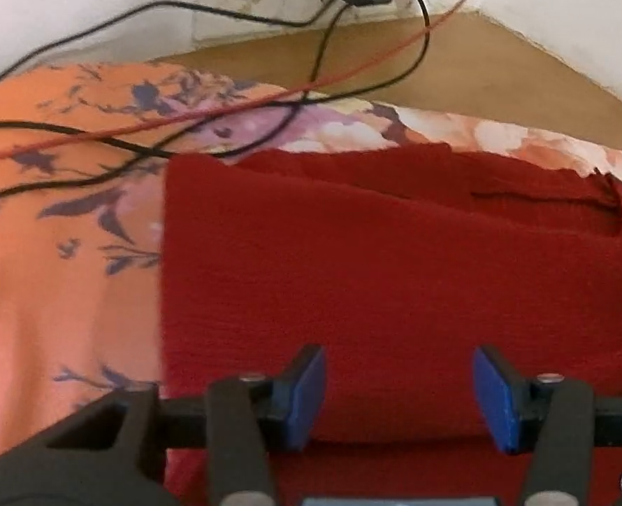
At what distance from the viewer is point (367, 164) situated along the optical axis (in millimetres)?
306

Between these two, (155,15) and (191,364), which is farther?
(155,15)

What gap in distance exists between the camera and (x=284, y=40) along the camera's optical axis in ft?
1.493

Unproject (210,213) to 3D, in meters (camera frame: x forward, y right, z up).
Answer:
(0.246, -0.049, 0.019)

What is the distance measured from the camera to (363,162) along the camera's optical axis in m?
0.308

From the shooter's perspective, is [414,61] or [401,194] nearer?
[401,194]

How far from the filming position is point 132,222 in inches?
10.43

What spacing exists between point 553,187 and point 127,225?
0.898ft

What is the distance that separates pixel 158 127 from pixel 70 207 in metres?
0.081

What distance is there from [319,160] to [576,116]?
0.321 m

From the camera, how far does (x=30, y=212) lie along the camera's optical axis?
0.821 feet

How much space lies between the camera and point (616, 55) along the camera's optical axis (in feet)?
1.675

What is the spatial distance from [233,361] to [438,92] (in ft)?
1.086

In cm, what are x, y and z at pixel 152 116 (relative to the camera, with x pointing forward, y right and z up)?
(31.7, -10.5, 8.6)

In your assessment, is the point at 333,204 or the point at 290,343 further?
the point at 333,204

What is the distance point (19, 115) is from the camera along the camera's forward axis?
0.936 feet

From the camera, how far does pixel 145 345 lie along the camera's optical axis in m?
0.220

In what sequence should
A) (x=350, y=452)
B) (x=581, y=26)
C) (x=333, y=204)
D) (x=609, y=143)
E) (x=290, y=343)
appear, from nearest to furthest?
1. (x=350, y=452)
2. (x=290, y=343)
3. (x=333, y=204)
4. (x=609, y=143)
5. (x=581, y=26)

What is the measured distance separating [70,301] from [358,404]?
0.140m

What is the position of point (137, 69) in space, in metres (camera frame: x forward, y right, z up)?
(0.342, -0.128, 0.128)

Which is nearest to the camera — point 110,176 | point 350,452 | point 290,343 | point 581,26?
point 350,452

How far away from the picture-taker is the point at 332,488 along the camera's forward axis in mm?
173

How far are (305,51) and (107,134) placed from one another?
0.226 meters
